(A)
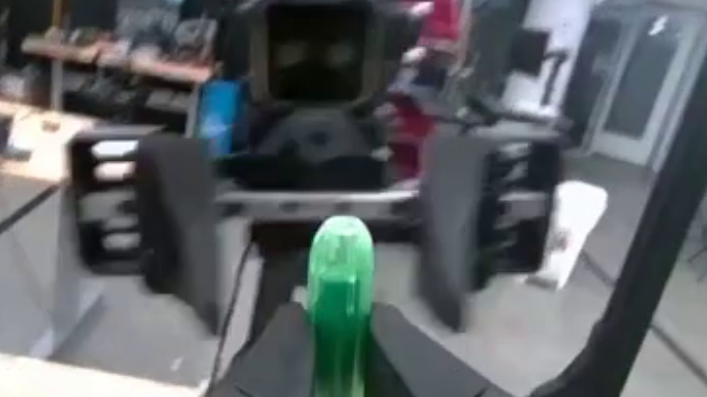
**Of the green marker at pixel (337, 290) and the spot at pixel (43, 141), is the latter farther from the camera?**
yes

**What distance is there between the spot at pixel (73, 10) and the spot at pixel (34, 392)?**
around 4.50m

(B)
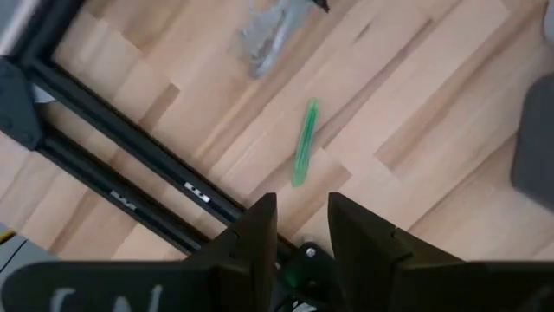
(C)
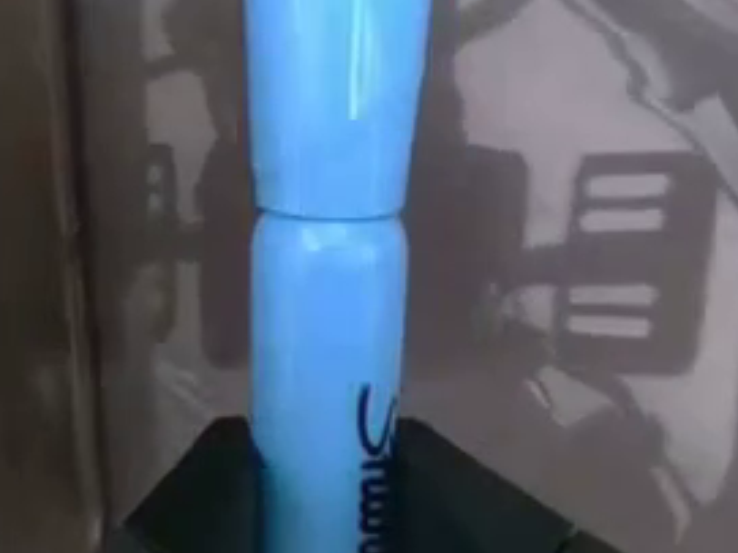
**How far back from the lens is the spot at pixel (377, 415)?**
around 0.09m

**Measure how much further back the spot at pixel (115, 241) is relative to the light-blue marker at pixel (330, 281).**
around 0.04m

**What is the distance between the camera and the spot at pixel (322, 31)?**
around 0.08m

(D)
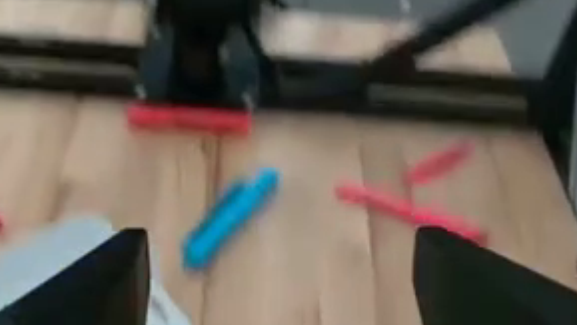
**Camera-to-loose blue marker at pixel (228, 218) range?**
around 0.55m

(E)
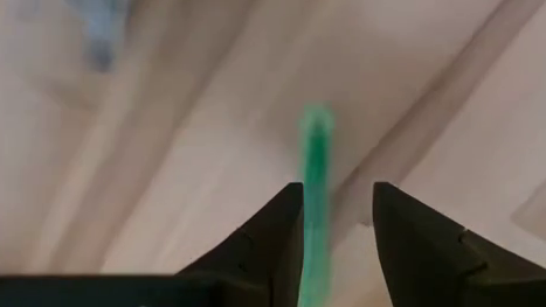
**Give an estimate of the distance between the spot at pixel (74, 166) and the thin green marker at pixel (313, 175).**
around 0.08m

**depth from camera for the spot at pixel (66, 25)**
around 0.11m

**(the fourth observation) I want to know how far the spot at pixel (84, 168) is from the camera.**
around 0.58m

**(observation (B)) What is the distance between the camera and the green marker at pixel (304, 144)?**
around 0.28m

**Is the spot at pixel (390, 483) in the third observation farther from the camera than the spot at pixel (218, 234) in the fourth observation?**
no

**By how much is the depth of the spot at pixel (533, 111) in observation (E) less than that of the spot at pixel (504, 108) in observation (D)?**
0.58m

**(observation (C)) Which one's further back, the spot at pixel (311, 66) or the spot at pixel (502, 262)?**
the spot at pixel (502, 262)

